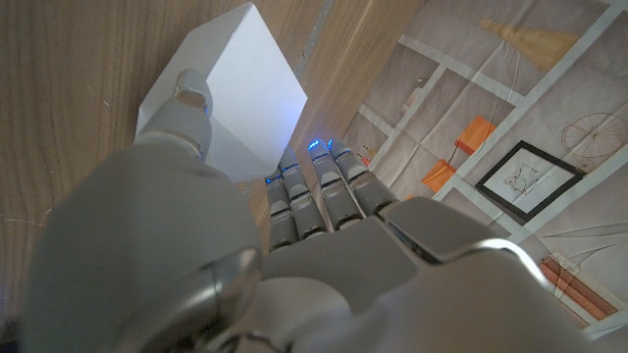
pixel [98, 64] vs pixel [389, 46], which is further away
pixel [389, 46]
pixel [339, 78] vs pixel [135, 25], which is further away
pixel [339, 78]
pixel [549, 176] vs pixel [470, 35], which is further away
pixel [470, 35]
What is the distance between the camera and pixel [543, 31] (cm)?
37.5 centimeters
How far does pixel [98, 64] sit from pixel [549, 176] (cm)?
64.0 centimeters
